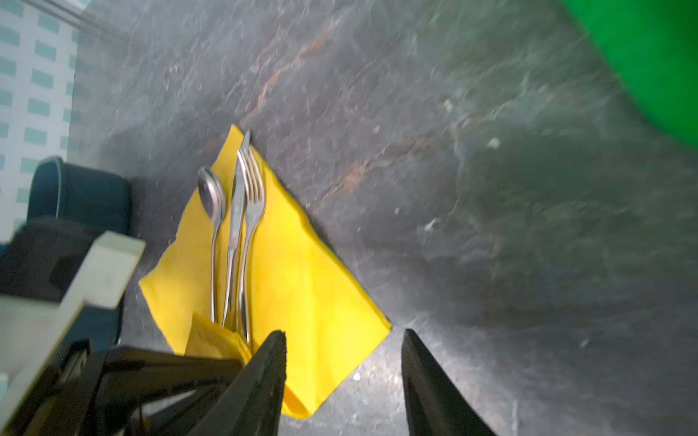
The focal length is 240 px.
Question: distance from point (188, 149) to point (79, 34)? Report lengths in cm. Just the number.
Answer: 57.1

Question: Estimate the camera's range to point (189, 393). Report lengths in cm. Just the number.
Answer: 16.5

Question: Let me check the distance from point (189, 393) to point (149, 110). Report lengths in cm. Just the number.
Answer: 31.7

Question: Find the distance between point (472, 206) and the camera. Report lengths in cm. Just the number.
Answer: 12.1

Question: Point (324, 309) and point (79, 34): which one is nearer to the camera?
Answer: point (324, 309)

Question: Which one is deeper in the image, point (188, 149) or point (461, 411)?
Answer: point (188, 149)

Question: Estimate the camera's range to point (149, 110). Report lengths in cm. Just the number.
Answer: 31.7

